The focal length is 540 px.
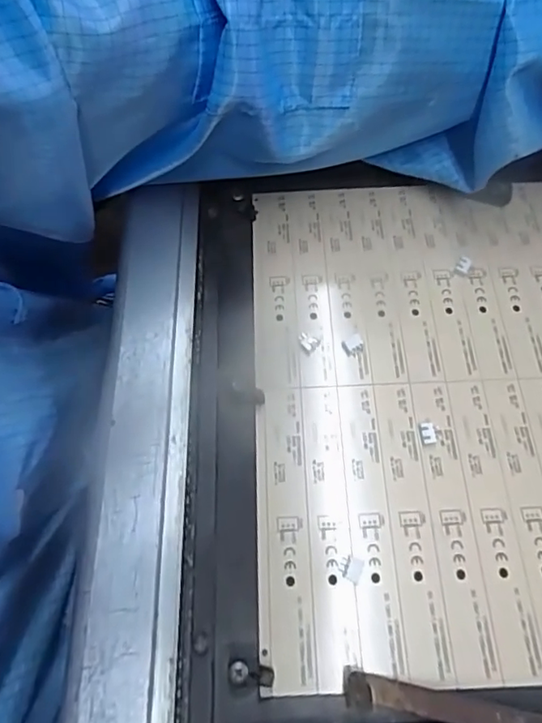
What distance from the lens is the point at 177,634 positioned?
285 millimetres

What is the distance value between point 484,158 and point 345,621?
0.24 meters

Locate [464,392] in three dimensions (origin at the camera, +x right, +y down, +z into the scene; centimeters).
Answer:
(10.6, 1.2, 31.0)

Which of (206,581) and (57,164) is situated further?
(206,581)

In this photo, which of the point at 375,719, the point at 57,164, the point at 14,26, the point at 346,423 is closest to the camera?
the point at 14,26

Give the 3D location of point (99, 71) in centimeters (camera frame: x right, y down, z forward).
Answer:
(-6.5, -10.8, 18.2)

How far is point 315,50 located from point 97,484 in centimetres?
23.6

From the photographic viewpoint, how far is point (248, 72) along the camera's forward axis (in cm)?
19.8

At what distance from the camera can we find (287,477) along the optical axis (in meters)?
0.30

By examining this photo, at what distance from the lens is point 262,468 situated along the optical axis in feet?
1.00

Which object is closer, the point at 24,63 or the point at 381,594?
the point at 24,63

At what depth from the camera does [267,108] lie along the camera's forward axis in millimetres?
218

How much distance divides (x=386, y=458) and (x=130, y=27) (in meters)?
0.24

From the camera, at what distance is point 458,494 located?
29.8 cm

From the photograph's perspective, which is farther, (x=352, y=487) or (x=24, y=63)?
(x=352, y=487)

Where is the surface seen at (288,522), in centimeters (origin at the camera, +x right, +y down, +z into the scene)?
(0.9, 7.3, 29.8)

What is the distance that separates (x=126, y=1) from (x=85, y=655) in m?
0.27

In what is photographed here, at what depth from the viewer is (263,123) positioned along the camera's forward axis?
0.740 ft

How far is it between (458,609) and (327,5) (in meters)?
0.28

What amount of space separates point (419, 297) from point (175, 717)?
9.14 inches

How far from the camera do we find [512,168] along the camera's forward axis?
0.34 meters

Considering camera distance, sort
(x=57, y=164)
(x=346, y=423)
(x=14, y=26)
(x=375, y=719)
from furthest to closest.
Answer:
(x=346, y=423)
(x=375, y=719)
(x=57, y=164)
(x=14, y=26)

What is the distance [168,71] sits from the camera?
0.655ft
